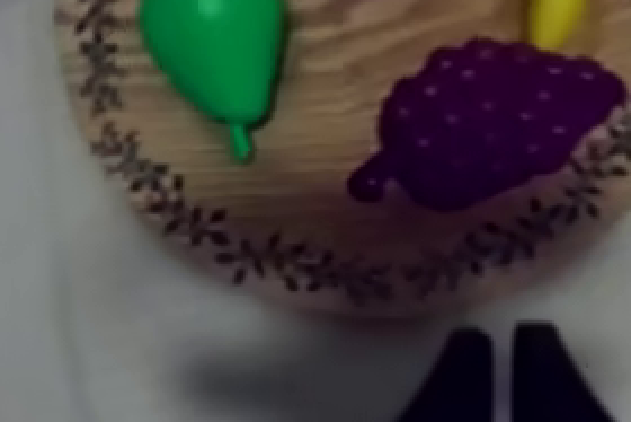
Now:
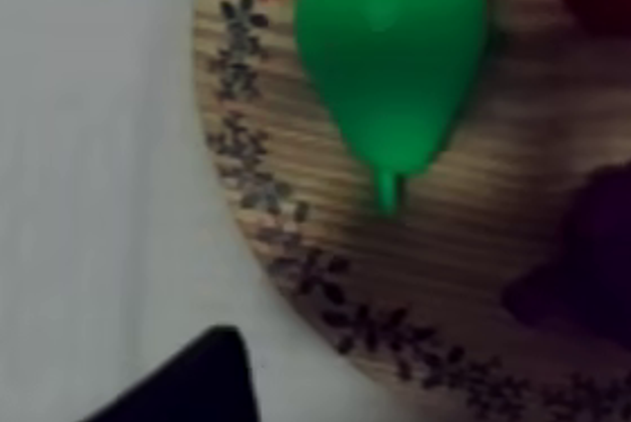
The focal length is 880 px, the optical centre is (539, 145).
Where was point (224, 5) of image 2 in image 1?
[81, 45]
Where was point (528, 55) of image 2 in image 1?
[319, 23]
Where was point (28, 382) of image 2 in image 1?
out of view
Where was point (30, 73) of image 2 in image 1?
out of view
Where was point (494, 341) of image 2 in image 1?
[354, 240]
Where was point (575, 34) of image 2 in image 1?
out of view
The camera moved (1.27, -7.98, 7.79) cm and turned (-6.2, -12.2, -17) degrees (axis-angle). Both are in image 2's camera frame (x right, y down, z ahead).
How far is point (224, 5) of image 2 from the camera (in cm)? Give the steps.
Match in image 1: (81, 45)
Lens distortion: too large to triangulate
Depth by eye ≈ 29.5 cm
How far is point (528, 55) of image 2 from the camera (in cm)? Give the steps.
Match in image 1: (319, 23)
Lens distortion: too large to triangulate
Depth by eye ≈ 31.2 cm
